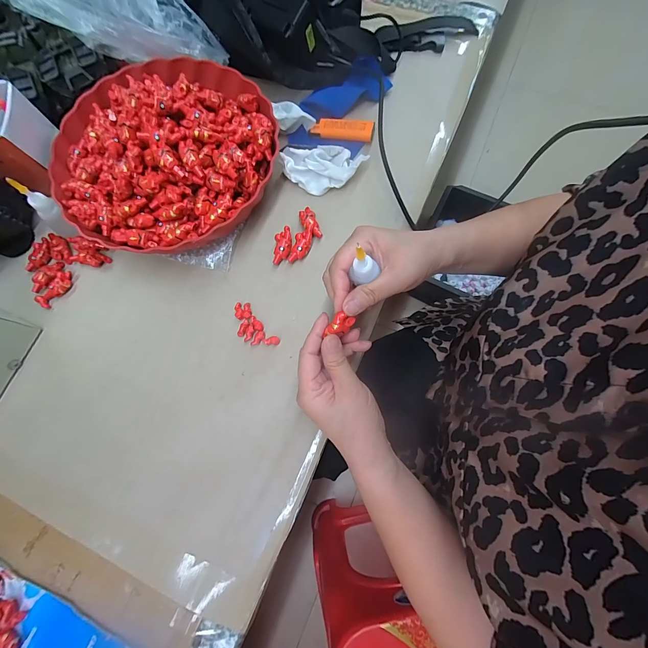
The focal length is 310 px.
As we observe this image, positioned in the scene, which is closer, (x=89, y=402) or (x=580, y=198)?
(x=580, y=198)

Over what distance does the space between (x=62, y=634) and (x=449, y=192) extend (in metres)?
1.216

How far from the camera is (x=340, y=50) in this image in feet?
1.310

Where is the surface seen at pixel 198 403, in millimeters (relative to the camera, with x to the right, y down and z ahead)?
(-127, 80, 312)

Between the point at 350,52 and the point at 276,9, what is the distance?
10.0 cm

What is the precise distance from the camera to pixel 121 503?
0.286 metres

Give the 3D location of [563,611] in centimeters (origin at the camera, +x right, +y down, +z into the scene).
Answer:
(11.6, 13.9, 15.0)

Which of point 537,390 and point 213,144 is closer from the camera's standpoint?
point 537,390

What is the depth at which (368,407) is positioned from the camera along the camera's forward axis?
26.0 cm

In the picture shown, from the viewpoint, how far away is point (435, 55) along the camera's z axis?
41.9 centimetres

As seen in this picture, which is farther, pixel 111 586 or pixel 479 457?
pixel 111 586

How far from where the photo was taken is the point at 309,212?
350mm

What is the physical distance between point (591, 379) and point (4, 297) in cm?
56.6

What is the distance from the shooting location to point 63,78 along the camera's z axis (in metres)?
0.364

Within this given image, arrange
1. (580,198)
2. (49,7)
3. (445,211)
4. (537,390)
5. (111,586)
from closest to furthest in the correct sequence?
(537,390), (580,198), (111,586), (49,7), (445,211)

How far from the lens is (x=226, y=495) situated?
0.291 metres

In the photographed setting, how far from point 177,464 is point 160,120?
345mm

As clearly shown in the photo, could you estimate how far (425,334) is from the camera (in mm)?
399

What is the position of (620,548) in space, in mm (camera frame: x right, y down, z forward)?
(138, 104, 144)

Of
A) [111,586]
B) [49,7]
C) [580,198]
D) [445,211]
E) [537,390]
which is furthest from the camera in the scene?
[445,211]

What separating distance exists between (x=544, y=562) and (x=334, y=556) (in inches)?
25.08

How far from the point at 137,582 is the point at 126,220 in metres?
0.340

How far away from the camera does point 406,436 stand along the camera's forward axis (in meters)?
0.391
